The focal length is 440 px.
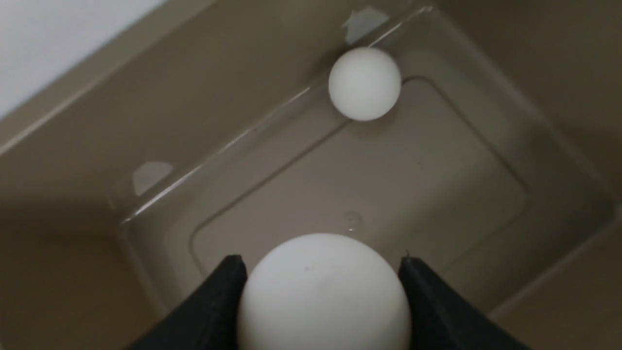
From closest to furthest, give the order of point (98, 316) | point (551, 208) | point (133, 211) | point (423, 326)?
point (423, 326), point (98, 316), point (551, 208), point (133, 211)

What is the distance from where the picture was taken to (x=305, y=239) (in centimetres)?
10.2

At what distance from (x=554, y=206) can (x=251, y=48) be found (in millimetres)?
178

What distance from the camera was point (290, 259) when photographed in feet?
0.32

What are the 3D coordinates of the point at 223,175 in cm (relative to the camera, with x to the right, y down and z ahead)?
(-5.4, -0.3, 26.4)

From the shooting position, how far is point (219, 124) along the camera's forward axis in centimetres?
25.1

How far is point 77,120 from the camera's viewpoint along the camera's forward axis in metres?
0.19

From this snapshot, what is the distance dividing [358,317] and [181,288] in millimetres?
186

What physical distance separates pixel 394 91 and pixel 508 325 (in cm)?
13.0

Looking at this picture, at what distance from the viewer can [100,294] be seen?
22.5 centimetres

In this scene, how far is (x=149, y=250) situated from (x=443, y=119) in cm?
18.8

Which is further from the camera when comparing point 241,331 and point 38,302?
point 38,302

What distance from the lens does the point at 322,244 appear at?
10.0cm

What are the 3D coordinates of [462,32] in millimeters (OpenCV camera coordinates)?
(90, -88, 263)

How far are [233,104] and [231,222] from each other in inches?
2.68

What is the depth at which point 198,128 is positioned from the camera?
241 mm

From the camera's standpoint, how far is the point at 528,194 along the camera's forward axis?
0.783ft

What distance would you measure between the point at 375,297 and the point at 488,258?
0.531 ft

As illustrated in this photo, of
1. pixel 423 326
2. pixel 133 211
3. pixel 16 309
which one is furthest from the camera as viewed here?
pixel 133 211

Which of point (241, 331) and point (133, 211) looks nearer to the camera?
point (241, 331)

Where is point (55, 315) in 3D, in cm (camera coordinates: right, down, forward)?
(-11.2, 5.9, 19.3)

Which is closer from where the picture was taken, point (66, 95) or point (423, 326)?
point (423, 326)

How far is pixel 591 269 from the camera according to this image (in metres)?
0.21
